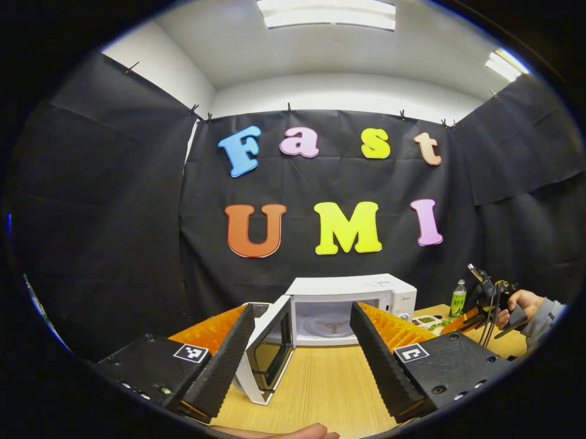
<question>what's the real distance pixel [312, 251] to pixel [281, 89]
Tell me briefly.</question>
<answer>Around 1737 millimetres, point to point.</answer>
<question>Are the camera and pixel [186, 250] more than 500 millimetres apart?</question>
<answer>Yes</answer>
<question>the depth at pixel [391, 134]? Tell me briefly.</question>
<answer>Looks like 1006 millimetres.</answer>
